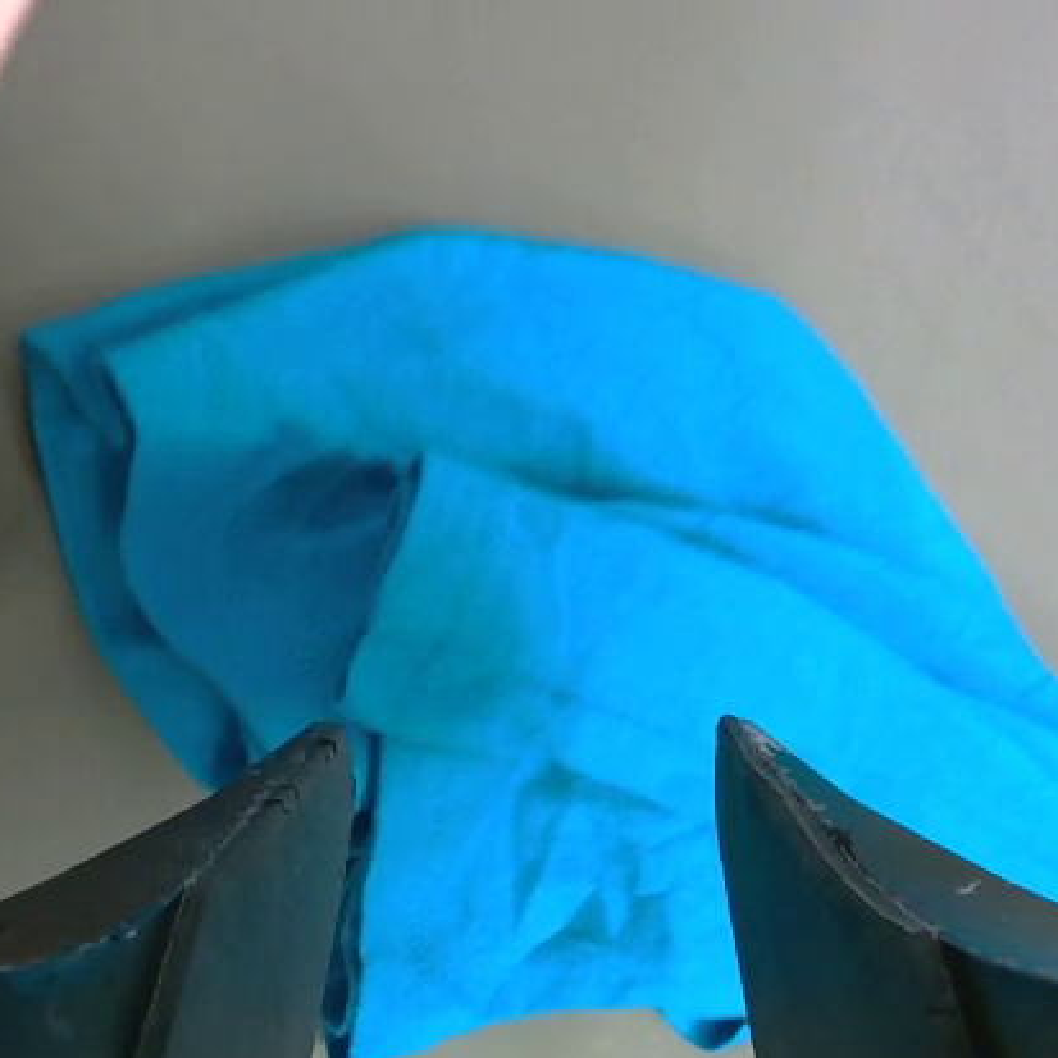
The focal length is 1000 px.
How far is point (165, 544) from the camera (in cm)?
16.0
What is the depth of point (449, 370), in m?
0.191
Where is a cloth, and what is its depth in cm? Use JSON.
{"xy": [518, 511], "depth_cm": 18.5}
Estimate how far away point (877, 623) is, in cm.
25.3
